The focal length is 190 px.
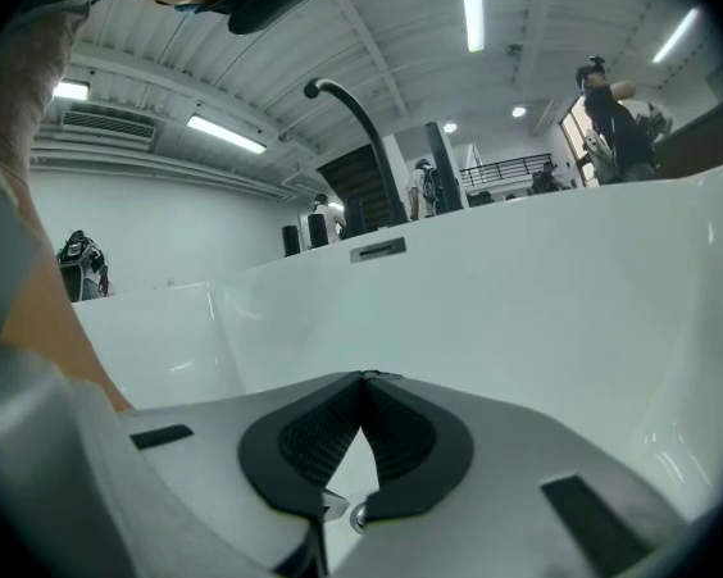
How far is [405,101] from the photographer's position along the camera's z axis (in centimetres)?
210.3

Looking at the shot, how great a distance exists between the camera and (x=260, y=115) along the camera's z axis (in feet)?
5.887

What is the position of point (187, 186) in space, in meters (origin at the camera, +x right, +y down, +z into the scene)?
(-2.878, -1.649, 2.280)

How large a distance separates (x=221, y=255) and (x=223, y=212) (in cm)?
82.4

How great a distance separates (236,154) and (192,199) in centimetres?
105.5

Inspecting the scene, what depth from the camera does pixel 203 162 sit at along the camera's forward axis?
2335mm

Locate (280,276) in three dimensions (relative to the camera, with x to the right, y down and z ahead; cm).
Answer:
(-21.2, -3.2, 48.1)

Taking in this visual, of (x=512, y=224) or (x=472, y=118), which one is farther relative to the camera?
(x=472, y=118)

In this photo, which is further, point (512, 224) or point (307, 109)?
point (307, 109)

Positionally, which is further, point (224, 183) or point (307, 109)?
point (224, 183)

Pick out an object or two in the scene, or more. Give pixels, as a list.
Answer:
- railed mezzanine [513, 172]
- ribbed metal ceiling [372, 14]
- glossy white bathtub [564, 297]

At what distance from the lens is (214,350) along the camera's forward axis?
714 mm

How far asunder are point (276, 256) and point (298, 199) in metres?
1.727

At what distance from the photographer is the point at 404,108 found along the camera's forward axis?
2040mm

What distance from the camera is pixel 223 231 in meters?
2.929

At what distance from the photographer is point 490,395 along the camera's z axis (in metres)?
0.281

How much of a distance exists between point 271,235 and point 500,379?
440.5 centimetres

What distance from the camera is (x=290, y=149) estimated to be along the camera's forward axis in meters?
2.772
